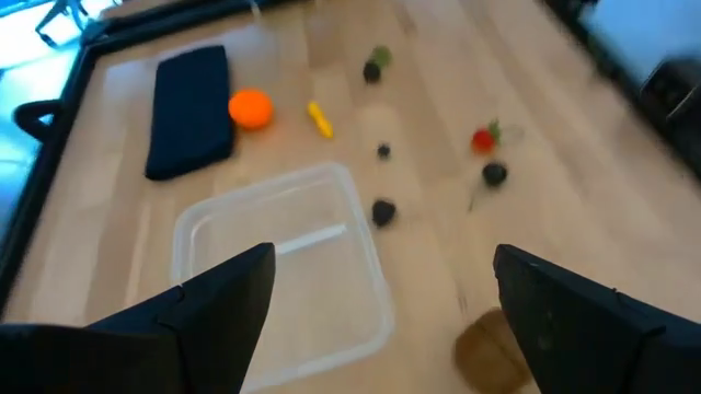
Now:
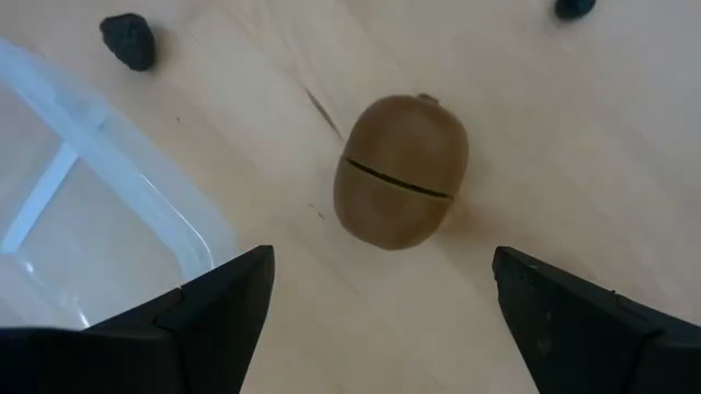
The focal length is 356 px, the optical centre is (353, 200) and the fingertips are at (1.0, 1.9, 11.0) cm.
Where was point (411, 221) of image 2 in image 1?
[503, 380]
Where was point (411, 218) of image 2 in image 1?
[503, 378]
